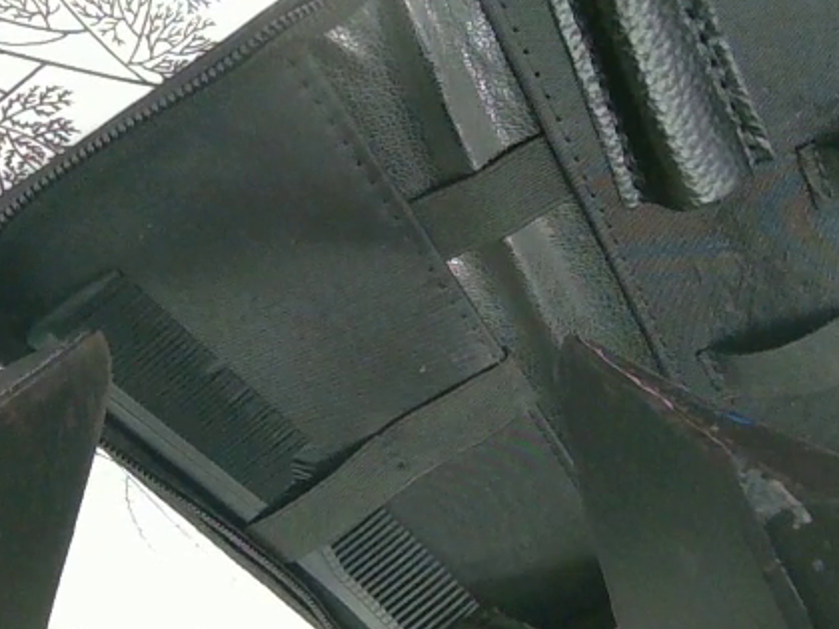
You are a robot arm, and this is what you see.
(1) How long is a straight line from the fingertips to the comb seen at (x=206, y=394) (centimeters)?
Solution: 3.6 centimetres
